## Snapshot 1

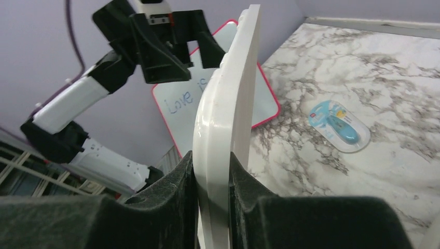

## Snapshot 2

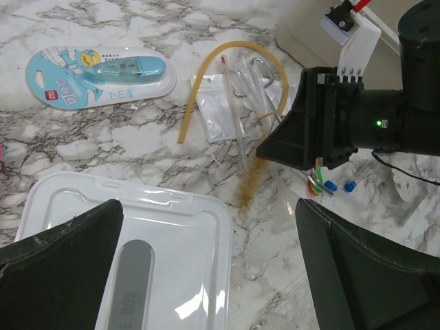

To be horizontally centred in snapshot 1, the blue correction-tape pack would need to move left.
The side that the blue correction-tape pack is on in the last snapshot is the left.
